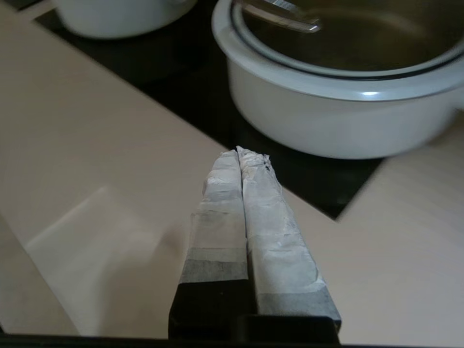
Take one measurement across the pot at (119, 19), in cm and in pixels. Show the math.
Actual size ≈ 23.2 cm
Opposite edges: (61, 19), (176, 19)
Size in the image = 176 − 61 = 115 px
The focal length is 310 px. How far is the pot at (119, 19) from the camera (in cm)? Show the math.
Distance from the camera = focal length × actual size ÷ size in the image = 310 × 23.2 ÷ 115 = 62.5 cm
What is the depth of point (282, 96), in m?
0.34
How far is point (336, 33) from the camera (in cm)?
50.3
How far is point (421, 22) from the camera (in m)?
0.46
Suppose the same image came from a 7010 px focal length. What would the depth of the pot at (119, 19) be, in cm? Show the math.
Distance from the camera = focal length × actual size ÷ size in the image = 7010 × 23.2 ÷ 115 = 1414.2 cm
